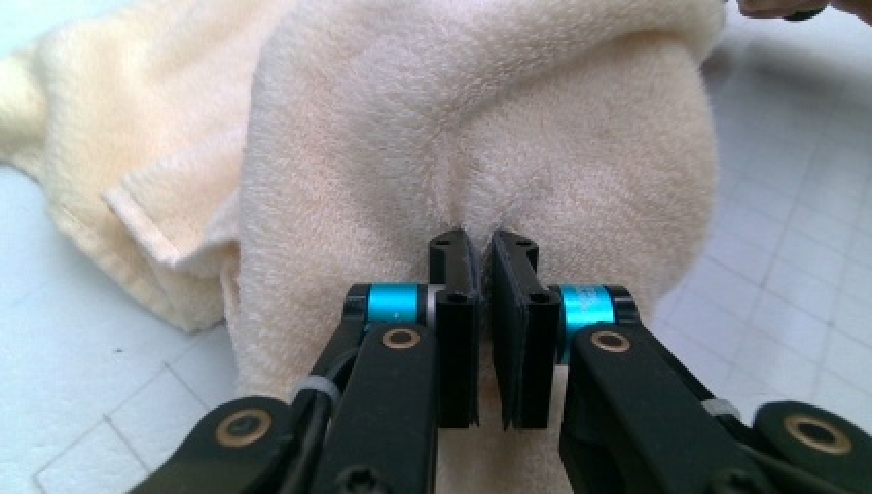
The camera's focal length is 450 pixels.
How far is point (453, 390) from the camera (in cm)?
8.2
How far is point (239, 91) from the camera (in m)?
0.22
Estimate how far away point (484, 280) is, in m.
0.11
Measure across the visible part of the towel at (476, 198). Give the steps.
Actual span ≈ 21.7 cm
Edges: (50, 198), (710, 198)
Span in the image = 710 - 50 = 660 px
